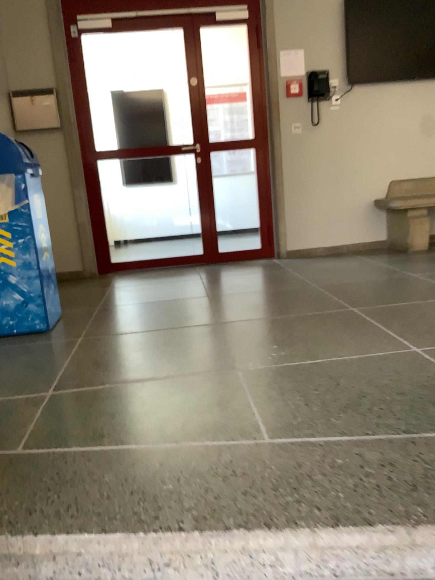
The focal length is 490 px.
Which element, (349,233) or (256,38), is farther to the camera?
(349,233)

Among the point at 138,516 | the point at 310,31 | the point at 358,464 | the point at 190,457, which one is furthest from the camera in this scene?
the point at 310,31

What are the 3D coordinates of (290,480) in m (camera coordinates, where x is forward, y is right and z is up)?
(1.18, 0.18, -0.48)

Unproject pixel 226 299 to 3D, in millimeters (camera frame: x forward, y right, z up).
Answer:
(3035, 63, -96)

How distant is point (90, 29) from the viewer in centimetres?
415

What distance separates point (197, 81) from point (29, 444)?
3656 mm

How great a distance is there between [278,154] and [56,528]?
3.83 m

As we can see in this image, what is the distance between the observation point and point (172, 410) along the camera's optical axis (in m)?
1.61

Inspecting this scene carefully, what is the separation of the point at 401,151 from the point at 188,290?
2.54 metres

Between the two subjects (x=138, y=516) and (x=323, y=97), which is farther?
(x=323, y=97)

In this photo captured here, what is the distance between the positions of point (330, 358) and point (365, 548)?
0.94 meters

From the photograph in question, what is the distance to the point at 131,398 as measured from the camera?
173 cm

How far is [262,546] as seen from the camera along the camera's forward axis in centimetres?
106

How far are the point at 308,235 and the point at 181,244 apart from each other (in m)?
1.21

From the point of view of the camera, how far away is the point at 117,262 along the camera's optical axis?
4.49 meters

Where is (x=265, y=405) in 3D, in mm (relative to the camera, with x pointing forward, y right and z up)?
(1585, 158, -396)

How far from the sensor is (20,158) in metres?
2.58

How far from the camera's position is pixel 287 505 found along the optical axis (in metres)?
1.09

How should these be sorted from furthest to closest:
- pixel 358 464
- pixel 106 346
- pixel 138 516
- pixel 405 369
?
1. pixel 106 346
2. pixel 405 369
3. pixel 358 464
4. pixel 138 516

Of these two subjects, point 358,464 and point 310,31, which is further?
point 310,31

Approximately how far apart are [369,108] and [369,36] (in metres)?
0.60

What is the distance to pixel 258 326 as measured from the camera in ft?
7.95

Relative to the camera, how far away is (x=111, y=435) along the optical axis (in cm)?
148
